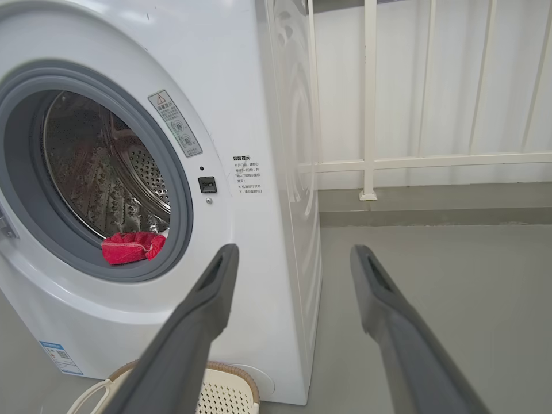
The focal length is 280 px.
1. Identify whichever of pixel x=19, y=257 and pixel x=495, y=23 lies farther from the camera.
Pixel x=495, y=23
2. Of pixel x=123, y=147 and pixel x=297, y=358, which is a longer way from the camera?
Pixel x=123, y=147
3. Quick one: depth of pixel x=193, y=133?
Approximately 35.2 centimeters
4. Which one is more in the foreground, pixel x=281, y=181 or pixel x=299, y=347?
Pixel x=281, y=181
